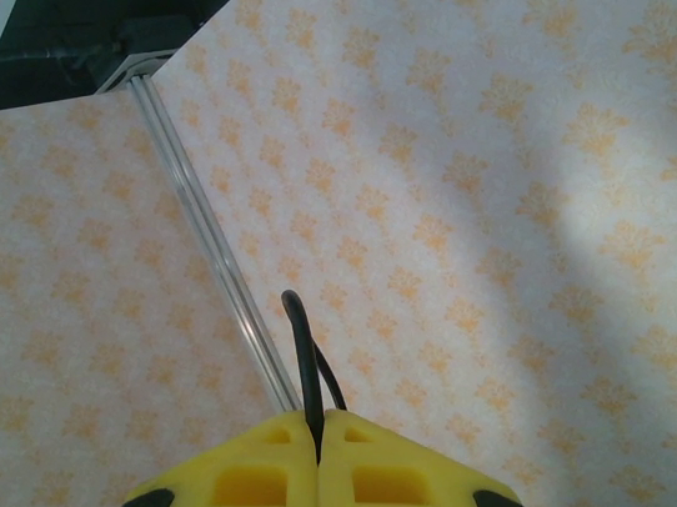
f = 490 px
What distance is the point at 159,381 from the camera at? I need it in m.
Close to 0.796 m.

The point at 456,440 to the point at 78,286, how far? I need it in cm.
Roughly 62.7 cm in a straight line.

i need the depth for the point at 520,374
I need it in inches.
25.3 in or so.

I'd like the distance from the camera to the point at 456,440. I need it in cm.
That's 75.4 cm.

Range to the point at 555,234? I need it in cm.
54.6 cm.

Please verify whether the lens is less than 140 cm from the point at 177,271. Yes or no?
Yes

